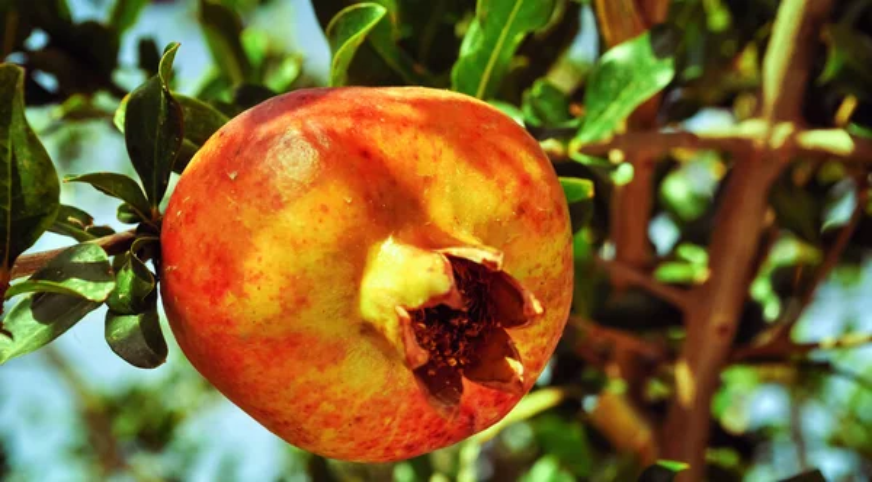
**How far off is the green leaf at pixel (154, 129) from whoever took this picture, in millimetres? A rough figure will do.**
about 341 millimeters

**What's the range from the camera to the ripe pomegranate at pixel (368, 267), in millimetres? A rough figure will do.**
about 297 millimeters

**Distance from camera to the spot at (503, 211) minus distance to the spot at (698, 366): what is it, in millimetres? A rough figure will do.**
about -191 millimeters

